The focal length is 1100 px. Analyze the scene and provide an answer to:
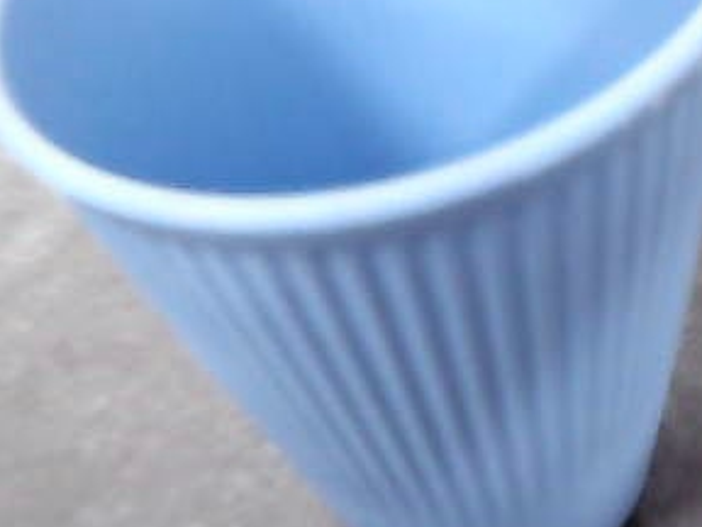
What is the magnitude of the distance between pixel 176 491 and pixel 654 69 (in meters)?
0.138

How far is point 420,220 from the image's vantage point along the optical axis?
89 mm

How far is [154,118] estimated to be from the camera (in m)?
0.135

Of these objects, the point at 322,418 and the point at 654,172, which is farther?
the point at 322,418

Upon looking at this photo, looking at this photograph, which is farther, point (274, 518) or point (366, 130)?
point (274, 518)

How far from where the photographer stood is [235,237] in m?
0.091

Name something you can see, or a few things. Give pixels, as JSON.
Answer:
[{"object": "cup", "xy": [420, 176]}]

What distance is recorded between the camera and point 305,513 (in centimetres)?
19.3

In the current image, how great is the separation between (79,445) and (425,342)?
0.420ft

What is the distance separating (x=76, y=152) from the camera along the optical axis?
0.378ft

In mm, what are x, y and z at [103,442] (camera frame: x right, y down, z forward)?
(-48, 35, 213)

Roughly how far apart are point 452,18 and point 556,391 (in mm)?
58

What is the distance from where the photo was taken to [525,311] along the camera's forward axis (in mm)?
103

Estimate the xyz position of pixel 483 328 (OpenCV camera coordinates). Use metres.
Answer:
(0.013, 0.006, 0.103)

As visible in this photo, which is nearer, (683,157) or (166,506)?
(683,157)

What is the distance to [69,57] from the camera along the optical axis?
12.2 centimetres

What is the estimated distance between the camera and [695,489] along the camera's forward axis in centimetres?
17.9

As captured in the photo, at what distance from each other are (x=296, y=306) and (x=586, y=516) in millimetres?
74
